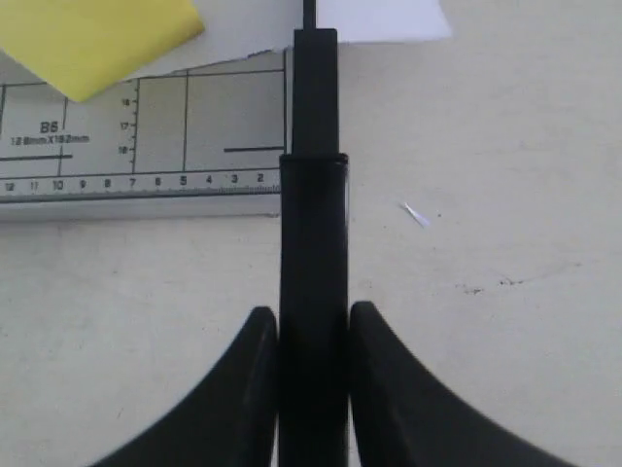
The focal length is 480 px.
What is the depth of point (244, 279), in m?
0.211
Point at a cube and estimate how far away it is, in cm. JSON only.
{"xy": [92, 39], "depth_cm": 17.0}
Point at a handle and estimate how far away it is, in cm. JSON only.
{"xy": [313, 243], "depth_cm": 10.1}
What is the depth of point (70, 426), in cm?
20.7
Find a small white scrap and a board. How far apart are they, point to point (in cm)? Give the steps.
Small white scrap: pixel (416, 214), depth ≈ 20.9 cm
Board: pixel (146, 136), depth ≈ 18.8 cm
Offset in the image plane ≈ 11.5 cm
Depth offset = 20.9 - 18.8 = 2.1 cm
Distance = √(offset in the image plane² + depth offset²) = √(11.5² + 2.1²) = 11.7 cm
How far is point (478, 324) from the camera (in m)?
0.198
